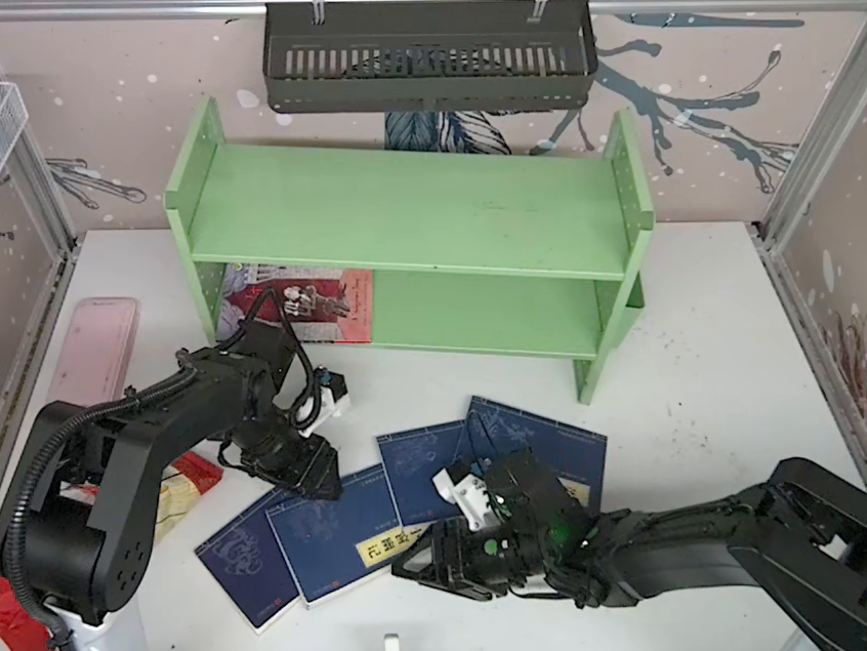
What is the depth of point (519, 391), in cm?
103.4
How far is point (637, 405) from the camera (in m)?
1.020
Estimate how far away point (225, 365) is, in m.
0.730
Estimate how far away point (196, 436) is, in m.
0.627
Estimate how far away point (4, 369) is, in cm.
112.0
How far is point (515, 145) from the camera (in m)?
1.157
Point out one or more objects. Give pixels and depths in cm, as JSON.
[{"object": "black hanging slotted basket", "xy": [320, 54], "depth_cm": 95.3}]
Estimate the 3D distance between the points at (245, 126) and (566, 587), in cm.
76.5
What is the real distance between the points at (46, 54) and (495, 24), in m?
0.609
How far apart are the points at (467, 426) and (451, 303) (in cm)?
16.4
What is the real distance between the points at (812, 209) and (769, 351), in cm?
26.9
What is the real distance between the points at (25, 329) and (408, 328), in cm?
63.8
